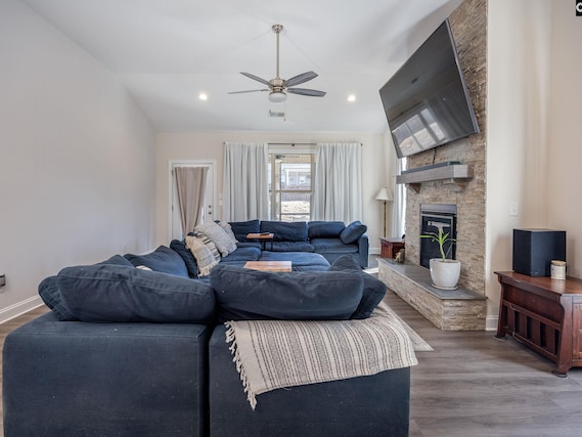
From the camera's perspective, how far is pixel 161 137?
22.6 ft

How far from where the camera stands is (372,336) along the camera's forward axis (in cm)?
128

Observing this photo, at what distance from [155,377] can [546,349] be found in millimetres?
2626

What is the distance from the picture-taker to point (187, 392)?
1.20 metres

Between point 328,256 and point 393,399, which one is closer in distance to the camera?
point 393,399

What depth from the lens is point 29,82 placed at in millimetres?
3228

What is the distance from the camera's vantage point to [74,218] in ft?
13.1

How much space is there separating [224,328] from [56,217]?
3.52m

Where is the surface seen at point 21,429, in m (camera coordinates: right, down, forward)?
(-1.06, 0.83, 1.19)

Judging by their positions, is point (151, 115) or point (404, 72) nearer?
point (404, 72)

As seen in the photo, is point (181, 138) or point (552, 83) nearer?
point (552, 83)

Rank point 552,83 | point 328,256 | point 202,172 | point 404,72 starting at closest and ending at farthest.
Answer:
1. point 552,83
2. point 404,72
3. point 328,256
4. point 202,172

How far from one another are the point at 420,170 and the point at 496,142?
0.90m

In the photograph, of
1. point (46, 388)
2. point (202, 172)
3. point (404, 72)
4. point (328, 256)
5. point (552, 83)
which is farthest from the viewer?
point (202, 172)

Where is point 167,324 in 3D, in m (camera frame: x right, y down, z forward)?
(-0.52, 0.44, 1.28)

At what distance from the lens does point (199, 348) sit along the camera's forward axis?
1.21 m

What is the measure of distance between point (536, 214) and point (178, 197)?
20.5 ft

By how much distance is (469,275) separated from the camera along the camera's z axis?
3140mm

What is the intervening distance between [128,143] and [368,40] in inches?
169

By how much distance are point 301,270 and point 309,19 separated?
2820 millimetres

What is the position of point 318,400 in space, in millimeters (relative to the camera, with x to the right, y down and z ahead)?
(106, 716, 1238)

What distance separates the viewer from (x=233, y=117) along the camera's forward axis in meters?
6.31

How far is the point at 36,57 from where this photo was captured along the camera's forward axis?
10.9 feet
